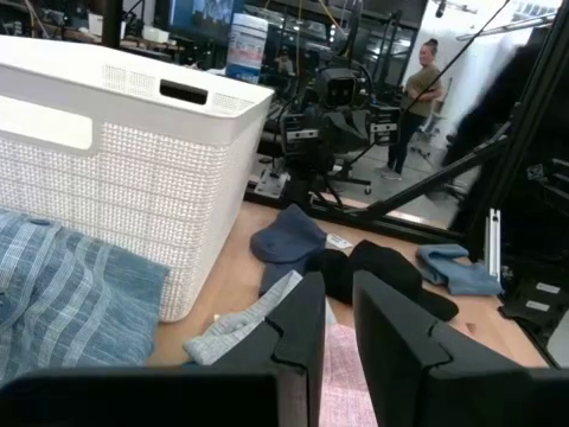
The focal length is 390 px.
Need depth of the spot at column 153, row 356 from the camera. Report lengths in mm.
350 millimeters
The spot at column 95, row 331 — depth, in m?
0.263 meters
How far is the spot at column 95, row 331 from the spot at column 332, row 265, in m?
0.333 meters
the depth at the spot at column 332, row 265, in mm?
533 millimeters
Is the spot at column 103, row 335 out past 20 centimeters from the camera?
Yep
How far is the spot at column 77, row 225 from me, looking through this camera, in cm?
34.6 centimeters
